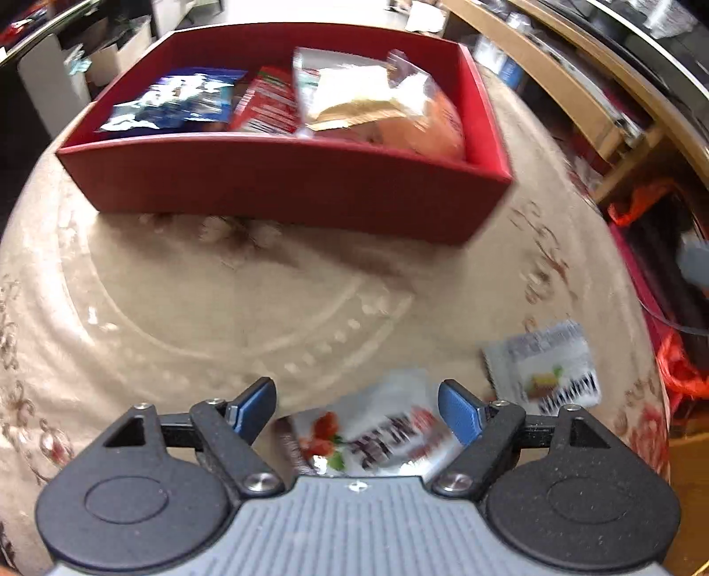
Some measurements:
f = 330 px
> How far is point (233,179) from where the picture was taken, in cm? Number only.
16.3
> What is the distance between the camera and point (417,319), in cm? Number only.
18.7
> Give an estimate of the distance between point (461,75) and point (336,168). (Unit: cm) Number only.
16.5
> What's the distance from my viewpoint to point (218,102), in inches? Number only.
7.0
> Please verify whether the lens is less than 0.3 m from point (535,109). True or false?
false
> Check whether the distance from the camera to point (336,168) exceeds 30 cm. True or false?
false
